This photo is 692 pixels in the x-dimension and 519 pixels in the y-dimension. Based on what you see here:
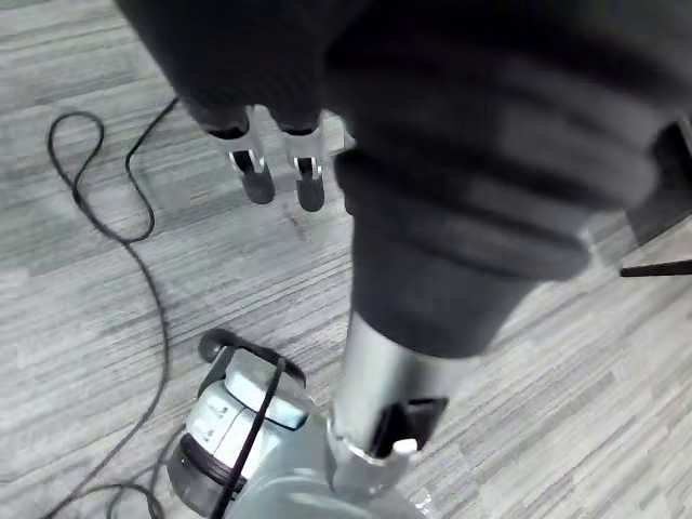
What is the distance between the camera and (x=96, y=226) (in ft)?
1.663

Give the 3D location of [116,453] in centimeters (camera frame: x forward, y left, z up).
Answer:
(48.9, 35.5, -27.4)

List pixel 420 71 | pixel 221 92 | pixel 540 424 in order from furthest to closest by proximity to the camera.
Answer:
pixel 540 424
pixel 221 92
pixel 420 71

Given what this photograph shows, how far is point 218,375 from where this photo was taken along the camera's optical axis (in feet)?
1.178

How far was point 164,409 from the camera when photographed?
1.669 feet

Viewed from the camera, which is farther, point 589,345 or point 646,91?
point 589,345

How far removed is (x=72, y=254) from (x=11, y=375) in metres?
0.191

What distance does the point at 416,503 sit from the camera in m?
0.608

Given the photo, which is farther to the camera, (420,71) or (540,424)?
(540,424)

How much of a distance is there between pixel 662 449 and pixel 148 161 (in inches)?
50.60

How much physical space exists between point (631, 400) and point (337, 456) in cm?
95.1

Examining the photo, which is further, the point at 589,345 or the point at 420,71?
the point at 589,345

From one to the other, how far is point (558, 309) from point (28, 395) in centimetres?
98.8

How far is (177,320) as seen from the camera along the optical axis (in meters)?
0.523

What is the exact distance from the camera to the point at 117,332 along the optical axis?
50.3cm

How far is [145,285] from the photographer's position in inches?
20.32

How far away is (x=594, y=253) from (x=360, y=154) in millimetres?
931

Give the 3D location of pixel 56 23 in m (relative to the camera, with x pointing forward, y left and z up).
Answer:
(0.508, 0.473, 0.396)

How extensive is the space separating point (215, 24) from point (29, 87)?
690 millimetres

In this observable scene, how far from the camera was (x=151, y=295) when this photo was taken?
0.517 m

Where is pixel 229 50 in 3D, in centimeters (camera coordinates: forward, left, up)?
(6.3, 2.4, 4.2)

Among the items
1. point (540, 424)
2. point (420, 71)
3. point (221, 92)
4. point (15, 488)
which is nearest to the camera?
point (420, 71)

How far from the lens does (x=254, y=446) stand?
0.264m
